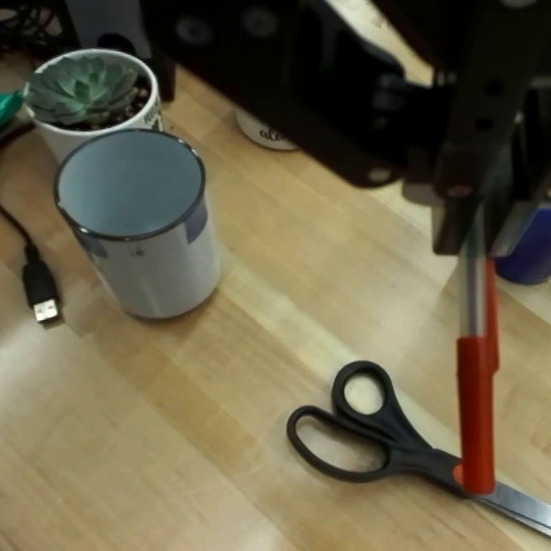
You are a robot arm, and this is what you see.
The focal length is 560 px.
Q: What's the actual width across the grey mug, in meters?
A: The grey mug: about 0.075 meters.
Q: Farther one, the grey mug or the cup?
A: The cup is the farther one.
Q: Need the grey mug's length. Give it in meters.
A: Looks like 0.117 meters.
